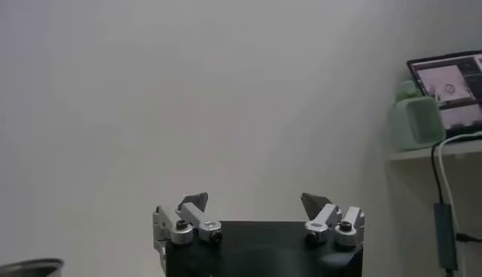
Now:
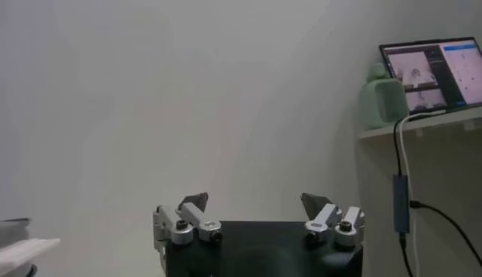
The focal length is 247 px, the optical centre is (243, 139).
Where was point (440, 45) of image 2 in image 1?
[475, 57]
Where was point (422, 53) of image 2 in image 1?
[455, 66]
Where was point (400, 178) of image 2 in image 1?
[442, 206]
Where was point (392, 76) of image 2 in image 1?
[423, 93]
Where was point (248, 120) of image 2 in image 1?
[272, 144]
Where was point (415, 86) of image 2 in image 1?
[450, 102]
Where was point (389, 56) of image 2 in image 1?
[419, 72]
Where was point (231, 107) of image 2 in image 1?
[254, 131]
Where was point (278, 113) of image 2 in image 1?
[302, 135]
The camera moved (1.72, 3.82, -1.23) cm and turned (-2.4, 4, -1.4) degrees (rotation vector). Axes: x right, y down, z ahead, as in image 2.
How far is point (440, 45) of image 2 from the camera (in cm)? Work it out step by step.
Match in image 1: (475, 57)
Lens distortion: small
With the camera's turn undone = (475, 57) rotated by (2.4, -4, 1.4) degrees = (449, 56)
Disparity in y = 56 - 45 = 11 px
Pixels from centre = 56 - 139 = -83 px
Depth = (focal length * move down - pixels from centre * move ahead) / disparity = (247 * 3.82 - (-83) * (-1.23)) / 11 = (943.54 - 102.09) / 11 = 841.45 / 11 = 76.5 cm
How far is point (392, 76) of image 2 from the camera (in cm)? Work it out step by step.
Match in image 1: (423, 93)
Lens distortion: small
With the camera's turn undone = (423, 93) rotated by (2.4, -4, 1.4) degrees = (400, 89)
Disparity in y = 89 - 76 = 13 px
Pixels from centre = 89 - 139 = -50 px
Depth = (focal length * move down - pixels from centre * move ahead) / disparity = (247 * 3.82 - (-50) * (-1.23)) / 13 = (943.54 - 61.5) / 13 = 882.04 / 13 = 67.8 cm
